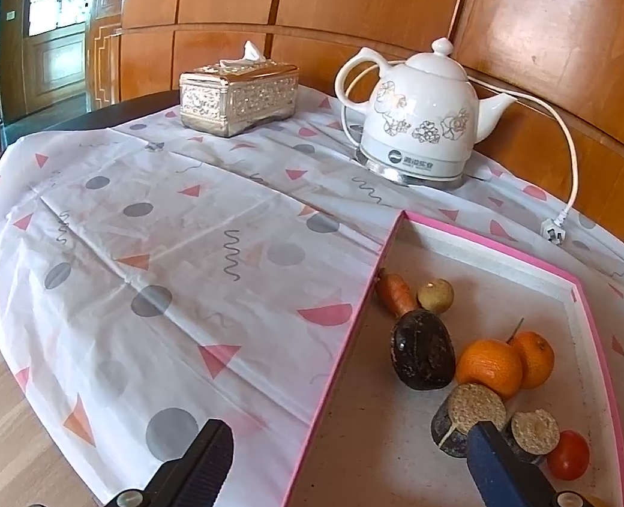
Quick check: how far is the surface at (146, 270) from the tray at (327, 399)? Straight line: 17.7 centimetres.
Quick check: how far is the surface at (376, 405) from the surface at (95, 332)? Straight line: 18.6 centimetres.
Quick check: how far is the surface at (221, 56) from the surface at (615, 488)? Straight line: 98.9 centimetres.
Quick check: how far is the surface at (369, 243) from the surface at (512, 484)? Straight line: 26.9 centimetres.
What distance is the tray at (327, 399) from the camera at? That's 16.6 centimetres.
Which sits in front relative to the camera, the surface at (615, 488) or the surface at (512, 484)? That's the surface at (512, 484).
